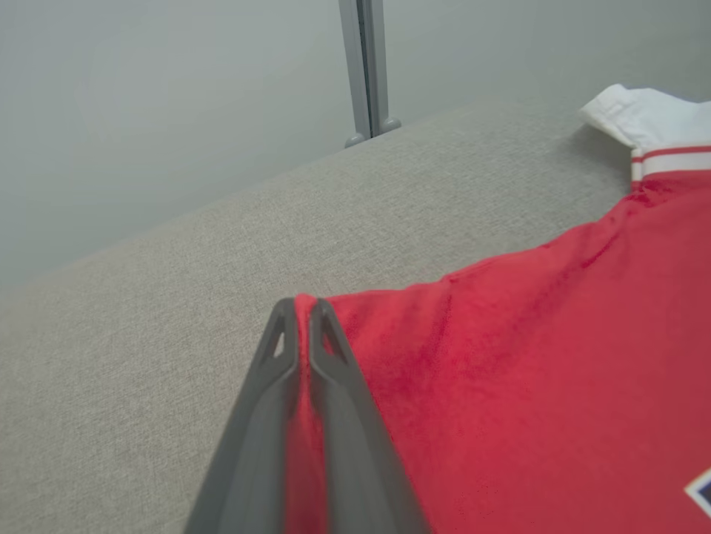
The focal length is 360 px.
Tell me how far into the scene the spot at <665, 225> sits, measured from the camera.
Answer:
19.4 cm
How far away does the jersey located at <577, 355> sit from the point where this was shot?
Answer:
15.6 cm
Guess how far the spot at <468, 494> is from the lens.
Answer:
12.4 cm
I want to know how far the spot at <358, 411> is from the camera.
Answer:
6.6 cm
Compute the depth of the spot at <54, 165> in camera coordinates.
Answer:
44.6 cm
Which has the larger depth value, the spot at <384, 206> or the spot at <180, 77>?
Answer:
The spot at <180, 77>
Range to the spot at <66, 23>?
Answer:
37.3 cm
